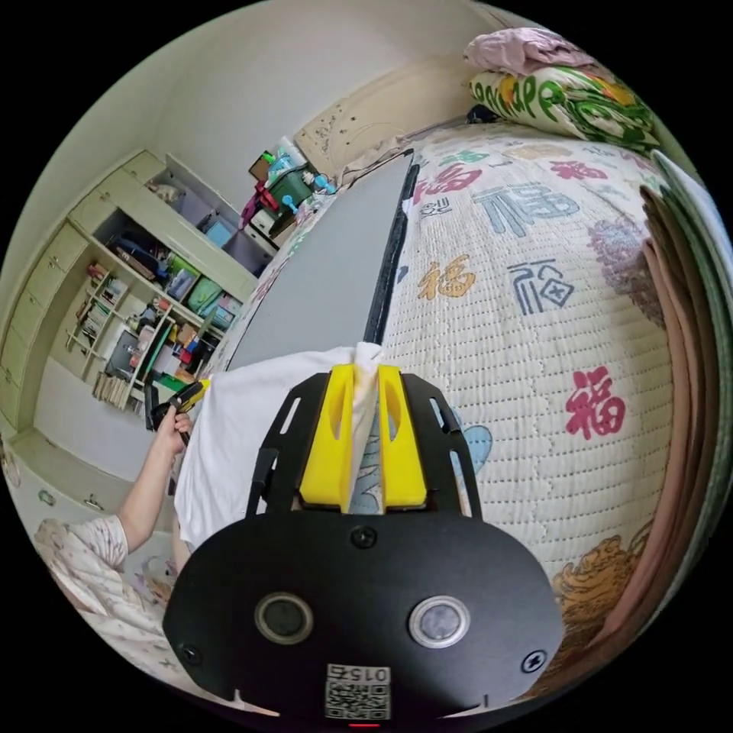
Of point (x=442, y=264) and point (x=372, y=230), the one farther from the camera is point (x=372, y=230).
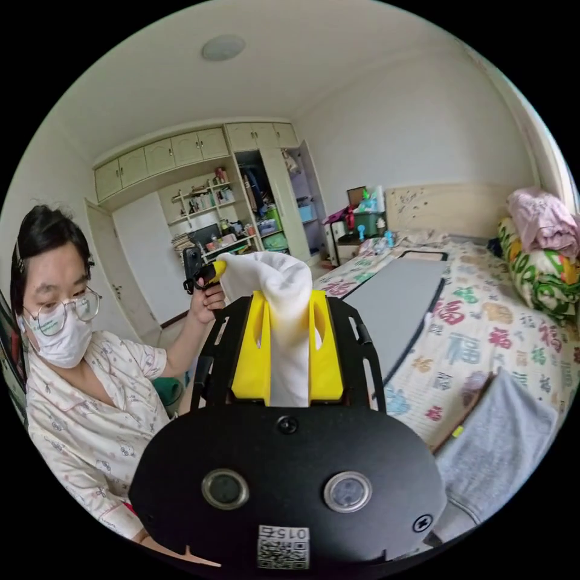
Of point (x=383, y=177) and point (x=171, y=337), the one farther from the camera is point (x=171, y=337).
